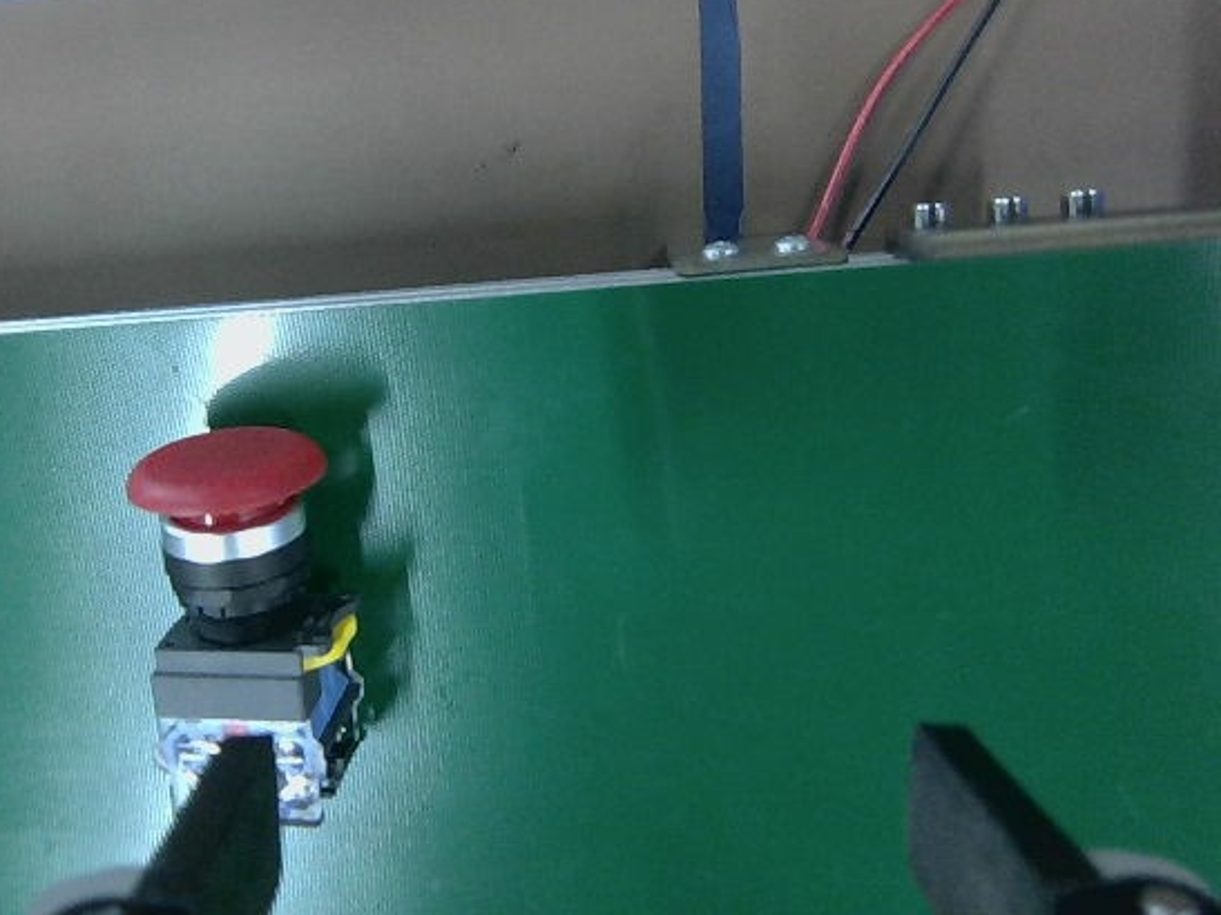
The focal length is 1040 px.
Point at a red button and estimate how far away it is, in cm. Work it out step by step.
Location: (231, 478)
Edge pixels: (135, 504), (325, 453)
Size in the image = sqrt((325 - 135)^2 + (504 - 453)^2) = 197 px
True size: about 4.0 cm
Depth = focal length * true size / size in the image = 1040 * 4.0 / 197 = 21.1 cm
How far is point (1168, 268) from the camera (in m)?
0.195
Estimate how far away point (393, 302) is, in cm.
22.0
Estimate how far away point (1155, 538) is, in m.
0.205
